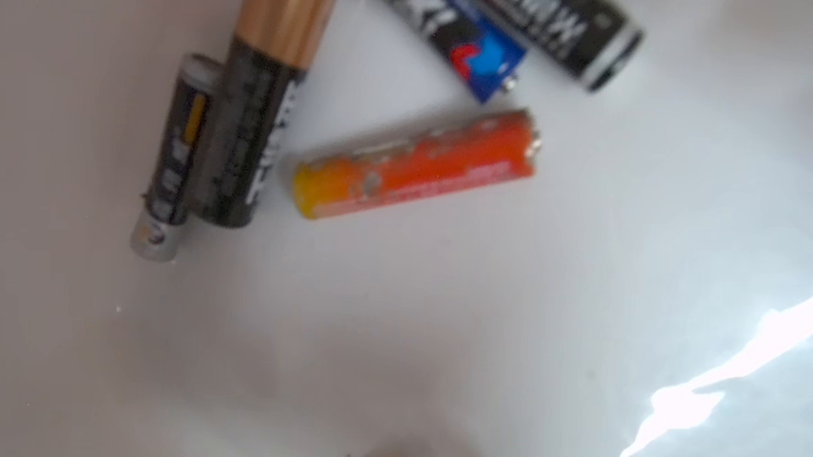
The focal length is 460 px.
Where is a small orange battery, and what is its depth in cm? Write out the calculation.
Pixel: (475, 154)
Edge pixels: (293, 190), (539, 139)
Apparent size = √((539 - 293)² + (190 - 139)²) = 251 px
Physical size ≈ 4.4 cm
Depth = focal length × physical size / apparent size = 460 × 4.4 / 251 = 8.1 cm
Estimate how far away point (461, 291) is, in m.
0.088
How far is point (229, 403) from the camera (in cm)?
11.7
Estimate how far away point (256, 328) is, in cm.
10.6
